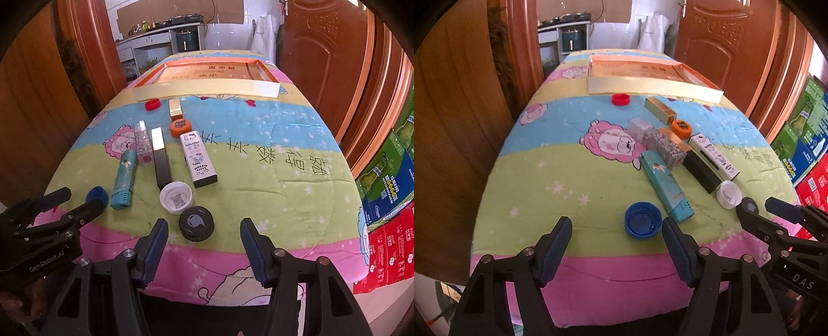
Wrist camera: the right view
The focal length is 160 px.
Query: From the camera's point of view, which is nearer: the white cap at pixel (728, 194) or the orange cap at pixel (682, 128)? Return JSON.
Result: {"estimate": "white cap"}
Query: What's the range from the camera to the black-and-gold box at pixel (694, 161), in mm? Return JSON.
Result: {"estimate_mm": 157}
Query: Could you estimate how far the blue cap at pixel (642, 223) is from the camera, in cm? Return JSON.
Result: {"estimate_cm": 12.9}
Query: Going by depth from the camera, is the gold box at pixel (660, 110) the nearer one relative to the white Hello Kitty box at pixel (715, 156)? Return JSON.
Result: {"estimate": false}
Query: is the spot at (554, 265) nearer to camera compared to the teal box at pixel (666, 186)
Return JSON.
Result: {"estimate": true}
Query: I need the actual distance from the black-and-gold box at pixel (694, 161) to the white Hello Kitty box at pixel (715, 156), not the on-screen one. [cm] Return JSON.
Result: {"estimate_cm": 3.9}
